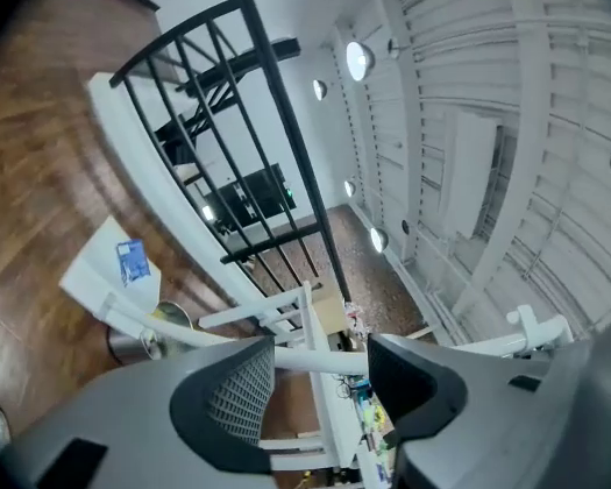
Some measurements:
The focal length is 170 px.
Q1. Distance of the surface at x=281, y=217 from the lens?
A1. approx. 672 centimeters

Q2. How far from the camera would you say the surface at x=334, y=186 is?
A2. approx. 620 centimeters

Q3. I'd like to know which is nearer the camera: the surface at x=390, y=266 or the surface at x=262, y=320.
A3. the surface at x=262, y=320

Q4. How far away from the viewer does the surface at x=313, y=94 sit?
A4. approx. 420 centimeters

Q5. Depth of the surface at x=419, y=101 from the viewer?
A5. approx. 188 centimeters

Q6. Find the distance between the surface at x=293, y=256 and the camera.
A6. approx. 584 centimeters

Q7. Estimate the distance that separates the surface at x=281, y=217 and the surface at x=334, y=186.
A7. approx. 231 centimeters

Q8. If you stretched a string from the surface at x=390, y=266 straight to the surface at x=419, y=101, how long would it be?
A8. approx. 380 centimeters

